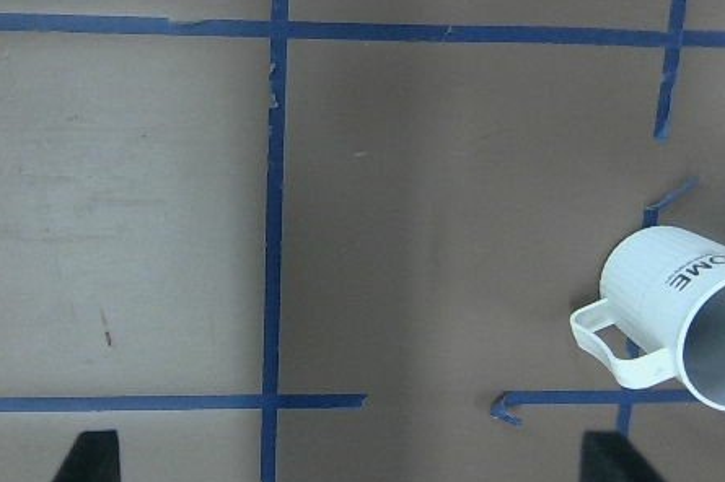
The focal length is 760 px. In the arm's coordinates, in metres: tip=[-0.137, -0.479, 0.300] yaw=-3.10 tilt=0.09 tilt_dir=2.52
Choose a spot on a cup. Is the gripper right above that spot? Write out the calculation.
Cup: pixel (714, 318)
Where the gripper would land: (274, 189)
Gap right in the picture ≈ 0.267 m
Gap up in the picture ≈ -0.082 m
Picture right, in the arm's axes = (cos(yaw), sin(yaw)) = (cos(-3.10), sin(-3.10)) = (-0.999, -0.042)
Picture up, in the arm's axes = (-sin(yaw), cos(yaw)) = (0.042, -0.999)
Move = gap right × picture right + gap up × picture up = 0.267 × (-0.999, -0.042) + (-0.082) × (0.042, -0.999) = (-0.270, 0.071) m
Goal = tip + move = (-0.137, -0.479) + (-0.270, 0.071) = (-0.407, -0.408) m
Length of the move = √((-0.270)² + 0.071²) = 0.279 m
Lined up (within 0.02 m)? 0.279 ≥ 0.02, so no
